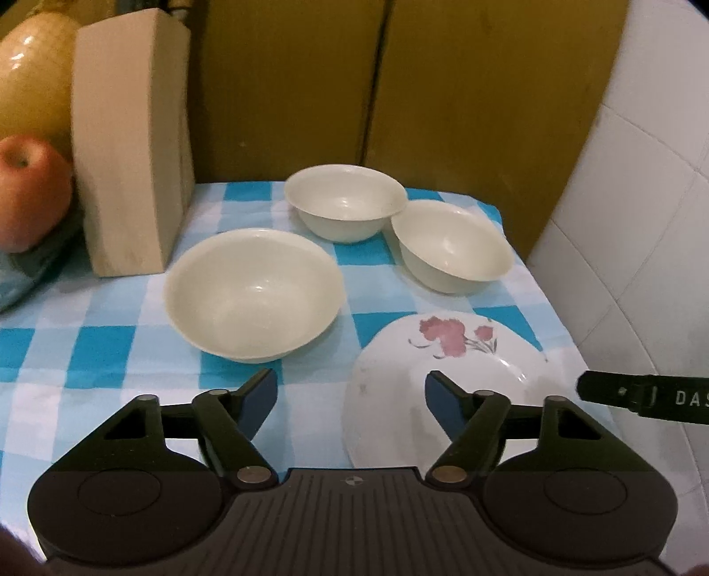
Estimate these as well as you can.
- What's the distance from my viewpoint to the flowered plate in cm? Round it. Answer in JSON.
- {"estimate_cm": 22}
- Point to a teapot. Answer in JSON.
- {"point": null}
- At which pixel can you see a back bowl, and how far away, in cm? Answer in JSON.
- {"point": [346, 202], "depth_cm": 33}
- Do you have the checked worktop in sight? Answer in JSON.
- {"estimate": true}
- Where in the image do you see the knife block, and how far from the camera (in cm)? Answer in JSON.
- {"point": [133, 146], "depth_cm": 18}
